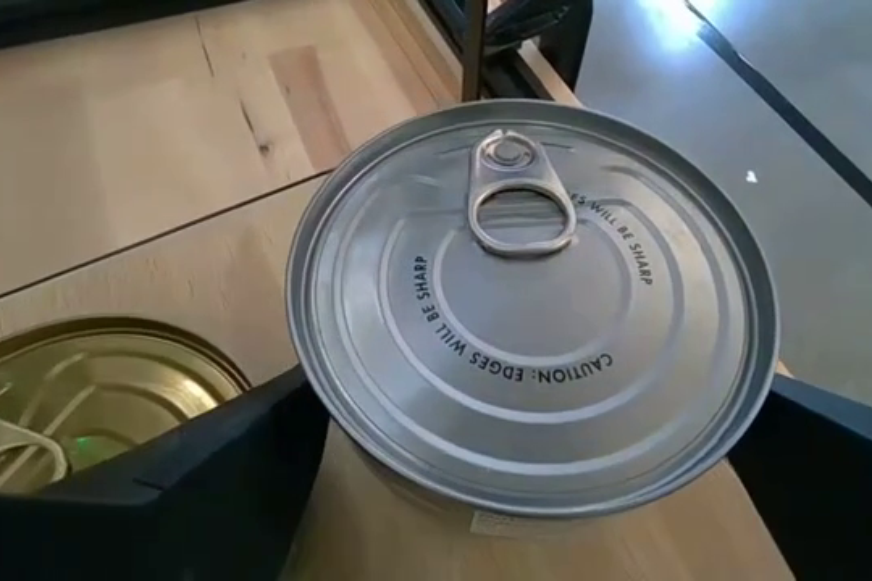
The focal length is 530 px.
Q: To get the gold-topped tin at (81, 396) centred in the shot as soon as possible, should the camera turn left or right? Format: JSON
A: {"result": "left"}
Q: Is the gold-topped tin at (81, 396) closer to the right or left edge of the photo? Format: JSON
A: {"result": "left"}
